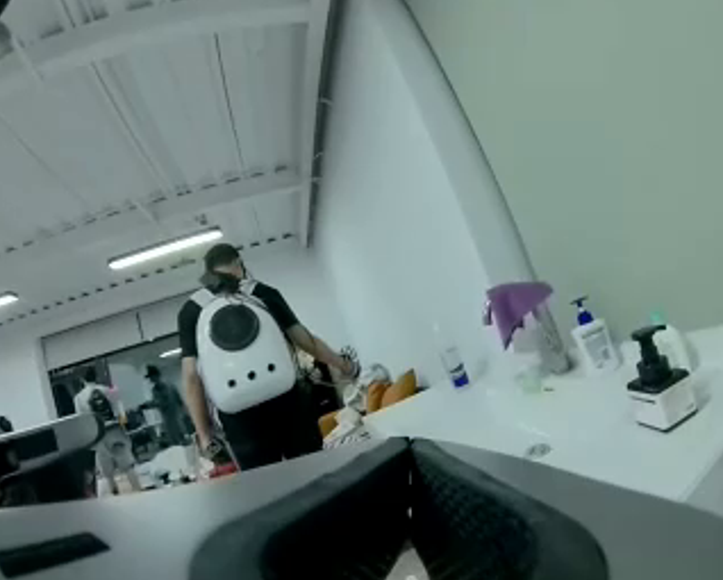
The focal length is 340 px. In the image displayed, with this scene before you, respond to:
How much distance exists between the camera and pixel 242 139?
106.46 inches

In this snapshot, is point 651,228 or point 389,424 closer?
point 651,228

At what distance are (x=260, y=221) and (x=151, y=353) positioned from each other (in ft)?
6.703

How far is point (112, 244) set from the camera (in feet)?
10.996

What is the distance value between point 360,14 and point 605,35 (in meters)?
1.203

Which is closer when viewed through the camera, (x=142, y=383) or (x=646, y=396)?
(x=646, y=396)

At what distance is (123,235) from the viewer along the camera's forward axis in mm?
3081

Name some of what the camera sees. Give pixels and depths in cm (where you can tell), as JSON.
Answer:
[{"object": "small white dispenser", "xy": [671, 378], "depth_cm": 33.5}, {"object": "white backpack", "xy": [244, 355]}]

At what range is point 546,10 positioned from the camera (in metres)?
0.681

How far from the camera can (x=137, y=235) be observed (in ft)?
11.000

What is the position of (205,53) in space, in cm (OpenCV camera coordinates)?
(-99.5, -141.6, 179.9)

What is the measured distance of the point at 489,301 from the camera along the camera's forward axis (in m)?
0.811

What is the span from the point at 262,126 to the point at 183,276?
7.360 feet

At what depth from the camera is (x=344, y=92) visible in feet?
6.075

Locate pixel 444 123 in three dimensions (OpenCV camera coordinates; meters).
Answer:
(0.291, -0.608, 1.148)

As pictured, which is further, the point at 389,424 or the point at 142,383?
the point at 142,383

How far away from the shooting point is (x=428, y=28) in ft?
3.726

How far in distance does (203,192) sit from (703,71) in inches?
140.70
